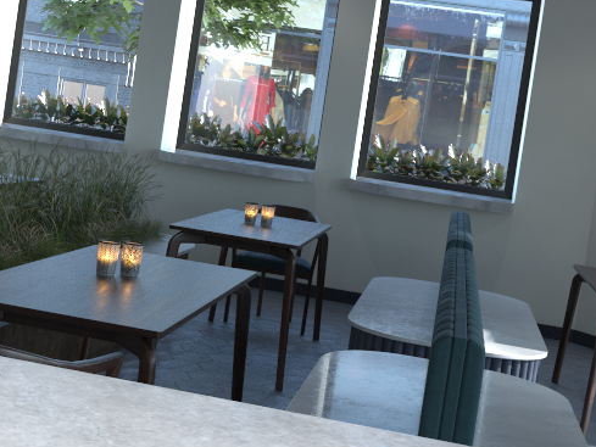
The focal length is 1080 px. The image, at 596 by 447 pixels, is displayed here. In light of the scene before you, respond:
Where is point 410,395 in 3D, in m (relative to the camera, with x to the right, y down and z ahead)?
(0.41, 0.63, 4.06)

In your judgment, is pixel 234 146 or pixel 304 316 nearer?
pixel 304 316

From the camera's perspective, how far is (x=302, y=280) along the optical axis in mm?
8785

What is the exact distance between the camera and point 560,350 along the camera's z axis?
270 inches

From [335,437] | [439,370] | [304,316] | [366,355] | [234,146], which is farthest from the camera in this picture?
[234,146]

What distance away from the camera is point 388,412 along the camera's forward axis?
3.77 meters

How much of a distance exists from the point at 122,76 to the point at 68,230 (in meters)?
3.12

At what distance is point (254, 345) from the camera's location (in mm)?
6657

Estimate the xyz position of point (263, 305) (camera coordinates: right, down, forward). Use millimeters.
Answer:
(-255, 603, 8099)

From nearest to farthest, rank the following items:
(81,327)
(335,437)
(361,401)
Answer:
(335,437)
(81,327)
(361,401)

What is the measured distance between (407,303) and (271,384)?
974mm

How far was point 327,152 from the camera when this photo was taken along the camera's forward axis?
342 inches

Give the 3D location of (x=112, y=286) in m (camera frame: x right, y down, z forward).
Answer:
(-0.62, 0.21, 3.63)

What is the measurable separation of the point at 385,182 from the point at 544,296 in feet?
5.03

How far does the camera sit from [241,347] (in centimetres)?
446

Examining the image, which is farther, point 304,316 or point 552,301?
point 552,301

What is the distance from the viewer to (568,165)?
841 cm

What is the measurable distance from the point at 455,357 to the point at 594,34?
633 centimetres

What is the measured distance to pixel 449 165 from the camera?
9040 millimetres

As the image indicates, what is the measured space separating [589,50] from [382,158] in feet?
6.25

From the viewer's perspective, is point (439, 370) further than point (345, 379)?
No

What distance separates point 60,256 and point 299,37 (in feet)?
17.7

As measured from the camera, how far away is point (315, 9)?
29.9 ft
